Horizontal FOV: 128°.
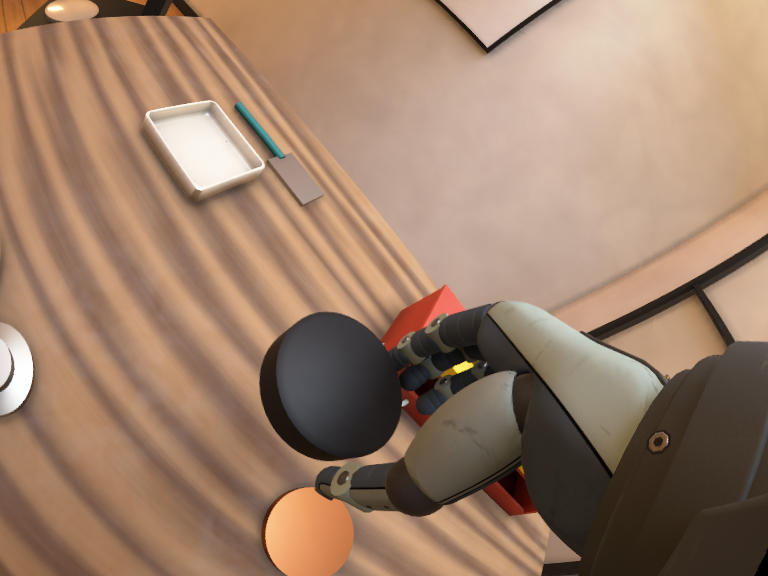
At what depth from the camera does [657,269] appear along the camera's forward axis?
123.4 centimetres

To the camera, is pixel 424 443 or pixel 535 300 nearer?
pixel 424 443

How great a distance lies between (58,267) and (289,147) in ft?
1.184

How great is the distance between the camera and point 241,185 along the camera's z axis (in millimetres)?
375

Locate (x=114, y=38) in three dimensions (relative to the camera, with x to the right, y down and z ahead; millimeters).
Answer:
(-395, -366, 297)

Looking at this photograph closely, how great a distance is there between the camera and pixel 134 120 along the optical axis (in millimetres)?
292

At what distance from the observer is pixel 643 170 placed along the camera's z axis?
1.159 meters

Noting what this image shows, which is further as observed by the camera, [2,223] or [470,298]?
[470,298]

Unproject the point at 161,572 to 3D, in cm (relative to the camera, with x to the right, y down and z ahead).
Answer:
(-16.1, 20.6, 15.0)

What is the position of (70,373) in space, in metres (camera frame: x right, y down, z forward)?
(-0.231, 0.063, 0.173)

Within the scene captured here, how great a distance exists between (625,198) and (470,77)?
2.906 ft

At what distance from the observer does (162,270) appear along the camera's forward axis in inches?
10.45

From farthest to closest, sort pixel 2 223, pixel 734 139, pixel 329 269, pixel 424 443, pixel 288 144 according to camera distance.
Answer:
1. pixel 734 139
2. pixel 288 144
3. pixel 329 269
4. pixel 2 223
5. pixel 424 443

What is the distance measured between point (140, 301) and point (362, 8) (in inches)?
67.84

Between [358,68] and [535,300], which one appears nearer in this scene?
[358,68]

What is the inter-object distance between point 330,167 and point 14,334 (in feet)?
1.558

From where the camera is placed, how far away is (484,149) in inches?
56.64

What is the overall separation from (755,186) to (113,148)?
2154 mm

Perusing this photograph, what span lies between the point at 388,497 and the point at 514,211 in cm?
162.1

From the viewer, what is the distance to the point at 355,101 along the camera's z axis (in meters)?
1.556

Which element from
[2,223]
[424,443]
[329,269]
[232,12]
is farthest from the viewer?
[232,12]

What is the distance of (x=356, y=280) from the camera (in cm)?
44.5

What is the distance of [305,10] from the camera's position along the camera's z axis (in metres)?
1.372
